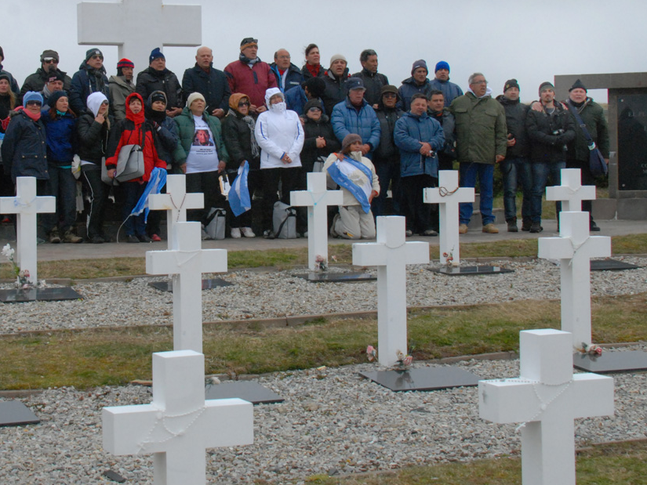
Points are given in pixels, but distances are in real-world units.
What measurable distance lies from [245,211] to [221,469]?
8.23 metres

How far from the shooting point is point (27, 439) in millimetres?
5340

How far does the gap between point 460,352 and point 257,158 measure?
6.26 m

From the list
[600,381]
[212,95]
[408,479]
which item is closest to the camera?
[600,381]

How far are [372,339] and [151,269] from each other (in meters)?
2.11

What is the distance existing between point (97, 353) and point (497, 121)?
25.7ft

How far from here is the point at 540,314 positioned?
28.1 ft

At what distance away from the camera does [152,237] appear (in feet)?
42.2

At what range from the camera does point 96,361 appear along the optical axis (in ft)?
22.8

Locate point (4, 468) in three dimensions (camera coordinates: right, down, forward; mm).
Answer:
(-1526, 1080, 4799)

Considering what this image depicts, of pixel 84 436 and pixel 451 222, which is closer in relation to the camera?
pixel 84 436

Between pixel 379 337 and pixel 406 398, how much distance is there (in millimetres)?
880

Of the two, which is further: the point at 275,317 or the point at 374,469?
the point at 275,317

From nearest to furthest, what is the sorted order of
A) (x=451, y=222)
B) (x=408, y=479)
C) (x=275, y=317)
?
(x=408, y=479), (x=275, y=317), (x=451, y=222)

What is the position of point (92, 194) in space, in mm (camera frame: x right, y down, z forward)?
(-2856, -593, 12428)

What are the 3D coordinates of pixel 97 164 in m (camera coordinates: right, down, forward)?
(-2.80, -0.97, 12.43)

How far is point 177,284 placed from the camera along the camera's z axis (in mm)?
6460

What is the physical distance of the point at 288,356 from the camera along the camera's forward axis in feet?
23.6

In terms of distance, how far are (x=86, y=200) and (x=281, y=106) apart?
283 centimetres

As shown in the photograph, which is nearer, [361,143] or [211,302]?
[211,302]

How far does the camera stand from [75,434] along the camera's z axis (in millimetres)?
5429

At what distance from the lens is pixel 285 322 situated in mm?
8337

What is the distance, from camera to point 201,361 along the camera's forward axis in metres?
3.21
